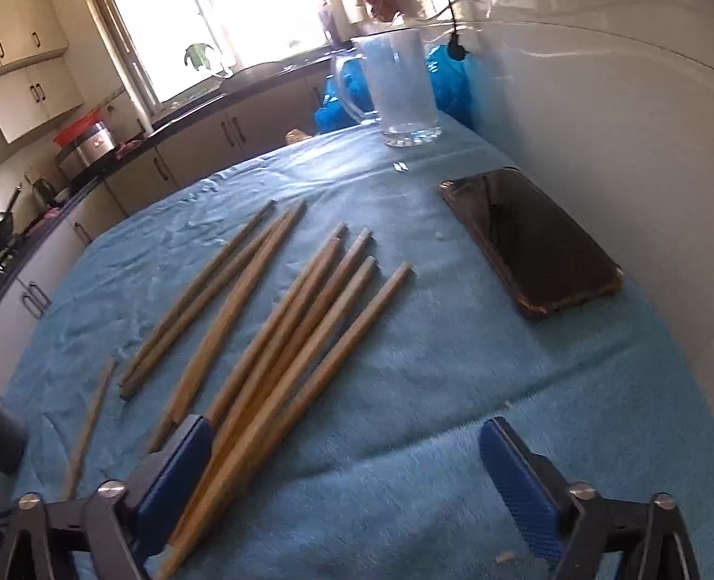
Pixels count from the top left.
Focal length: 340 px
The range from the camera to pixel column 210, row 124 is 49 in.
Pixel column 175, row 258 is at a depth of 13 in.
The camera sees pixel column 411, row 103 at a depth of 15 in.
